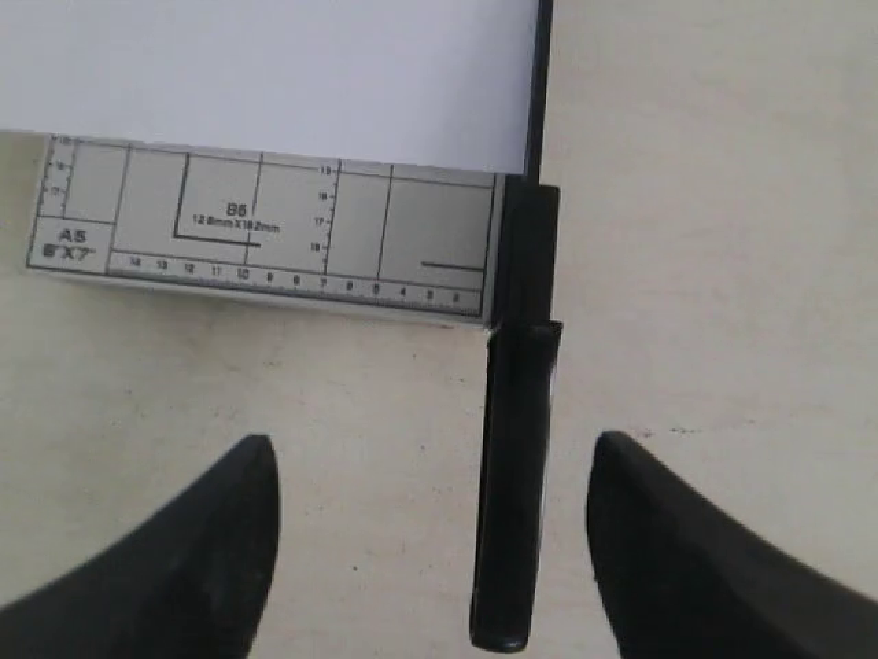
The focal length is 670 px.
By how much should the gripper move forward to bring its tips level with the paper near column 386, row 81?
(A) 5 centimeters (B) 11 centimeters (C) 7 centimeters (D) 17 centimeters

D

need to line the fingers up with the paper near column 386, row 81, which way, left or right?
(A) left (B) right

A

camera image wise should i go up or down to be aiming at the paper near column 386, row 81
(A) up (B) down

A

